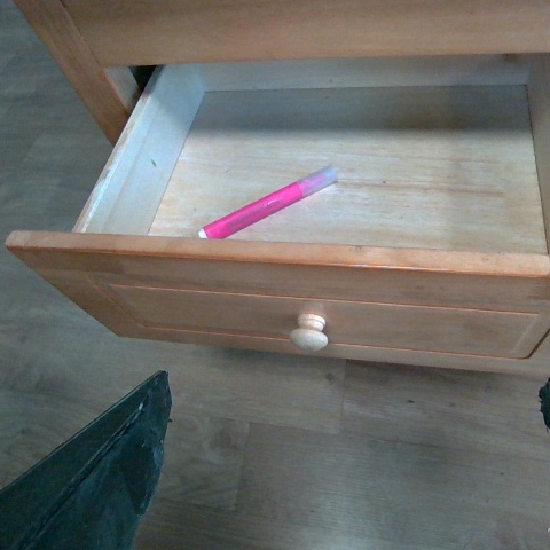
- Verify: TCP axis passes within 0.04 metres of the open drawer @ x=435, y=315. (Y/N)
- N
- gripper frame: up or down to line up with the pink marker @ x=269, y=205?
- For pointing at the pink marker @ x=269, y=205, the required vertical shift in the end effector's frame is down.
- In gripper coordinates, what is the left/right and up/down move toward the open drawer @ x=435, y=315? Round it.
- You'd move 7 centimetres to the right and 8 centimetres down.
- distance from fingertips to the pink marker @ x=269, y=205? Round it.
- It measures 30 centimetres.
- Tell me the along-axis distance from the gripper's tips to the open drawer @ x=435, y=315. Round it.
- I'd say 15 centimetres.
